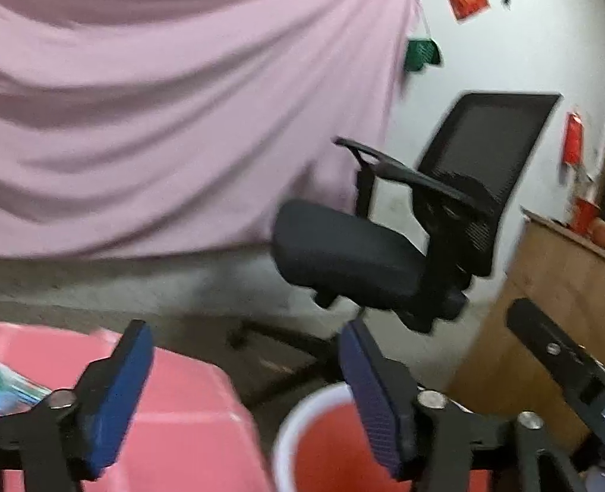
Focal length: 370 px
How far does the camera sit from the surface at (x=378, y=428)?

0.082 metres

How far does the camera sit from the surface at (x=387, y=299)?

0.646 metres

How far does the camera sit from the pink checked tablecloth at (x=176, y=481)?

0.191 metres

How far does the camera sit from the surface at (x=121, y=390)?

0.077 metres

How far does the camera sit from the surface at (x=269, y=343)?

1.177 metres

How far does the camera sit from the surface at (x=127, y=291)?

1.054 metres

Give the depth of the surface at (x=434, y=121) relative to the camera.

1.352 metres

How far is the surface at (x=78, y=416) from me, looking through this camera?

0.060 metres

